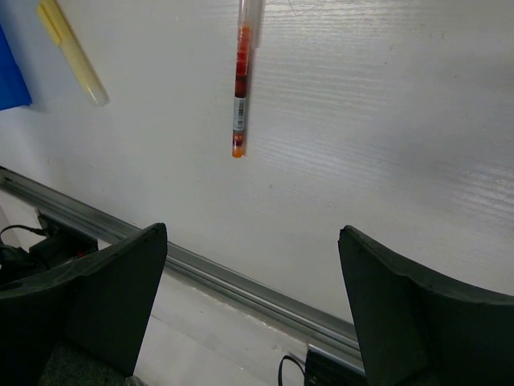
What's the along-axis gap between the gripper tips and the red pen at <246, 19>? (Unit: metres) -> 0.169 metres
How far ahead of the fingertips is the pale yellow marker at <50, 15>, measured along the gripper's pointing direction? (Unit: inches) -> 10.9 inches
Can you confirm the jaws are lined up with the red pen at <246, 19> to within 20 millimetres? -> No
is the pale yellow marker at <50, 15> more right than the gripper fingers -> No
